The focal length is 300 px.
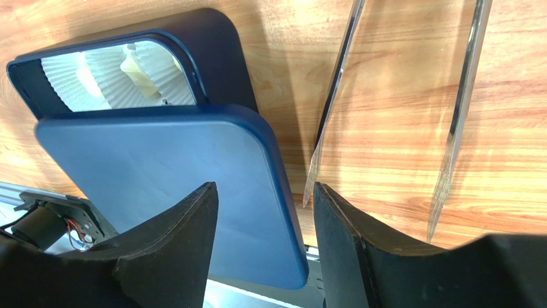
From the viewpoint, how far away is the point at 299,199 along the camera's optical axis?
26.9cm

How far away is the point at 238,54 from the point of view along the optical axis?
7.75 inches

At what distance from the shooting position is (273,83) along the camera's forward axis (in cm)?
21.0

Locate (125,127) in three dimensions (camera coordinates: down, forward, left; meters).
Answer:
(-0.016, 0.181, 0.091)

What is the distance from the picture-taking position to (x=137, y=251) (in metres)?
0.07

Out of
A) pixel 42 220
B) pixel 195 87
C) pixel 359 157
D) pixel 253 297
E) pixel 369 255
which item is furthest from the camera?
pixel 42 220

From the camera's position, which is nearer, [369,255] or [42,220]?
[369,255]

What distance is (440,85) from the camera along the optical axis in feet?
0.56

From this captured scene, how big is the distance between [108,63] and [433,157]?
0.792 ft

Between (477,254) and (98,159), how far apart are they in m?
0.23

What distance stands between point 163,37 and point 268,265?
0.18m

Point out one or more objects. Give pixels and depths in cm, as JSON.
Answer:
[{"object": "lid", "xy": [167, 182], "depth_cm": 20.6}]

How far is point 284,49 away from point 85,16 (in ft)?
0.58

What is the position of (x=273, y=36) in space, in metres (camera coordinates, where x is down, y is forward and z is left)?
(-0.075, 0.191, 0.000)

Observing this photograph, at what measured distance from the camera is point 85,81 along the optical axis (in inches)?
10.09

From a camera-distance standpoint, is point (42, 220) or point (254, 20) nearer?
point (254, 20)

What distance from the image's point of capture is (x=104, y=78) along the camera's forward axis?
23.0 centimetres

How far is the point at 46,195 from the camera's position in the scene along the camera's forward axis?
1.664ft
